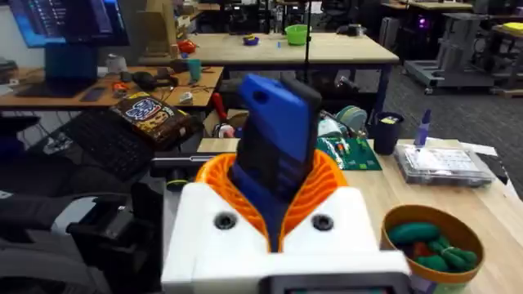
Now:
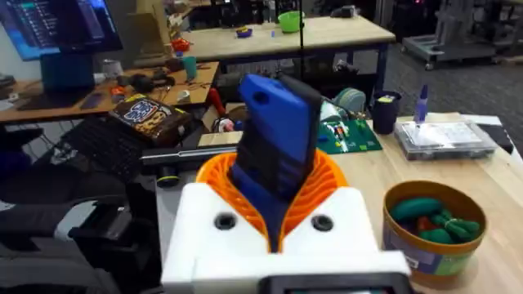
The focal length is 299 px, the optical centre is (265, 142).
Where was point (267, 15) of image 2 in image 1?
[273, 25]
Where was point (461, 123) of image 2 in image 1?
[460, 151]
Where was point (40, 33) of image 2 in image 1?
[48, 22]
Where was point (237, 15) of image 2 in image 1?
[244, 23]
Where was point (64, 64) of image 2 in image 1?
[69, 55]
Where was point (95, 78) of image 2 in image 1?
[98, 72]
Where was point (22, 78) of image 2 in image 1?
[24, 65]
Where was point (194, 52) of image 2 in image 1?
[200, 55]
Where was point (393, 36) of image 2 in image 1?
[396, 58]
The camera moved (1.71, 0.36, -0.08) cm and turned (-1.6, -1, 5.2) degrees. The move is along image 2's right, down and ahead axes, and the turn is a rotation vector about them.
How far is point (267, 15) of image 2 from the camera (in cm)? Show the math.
Match in image 1: (273, 25)
Lens distortion: small
With the camera's turn undone = (273, 25) rotated by (1.6, 1, -5.2) degrees = (267, 15)
Disparity in x = 267 - 267 = 0 px, too small to triangulate
Depth by eye ≈ 433.6 cm
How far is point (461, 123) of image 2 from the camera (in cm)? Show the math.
Match in image 1: (460, 151)
Lens distortion: small
With the camera's turn undone = (460, 151) rotated by (1.6, 1, -5.2) degrees = (467, 125)
Disparity in x = 467 - 461 = 6 px, too small to triangulate
Depth by eye ≈ 78.8 cm
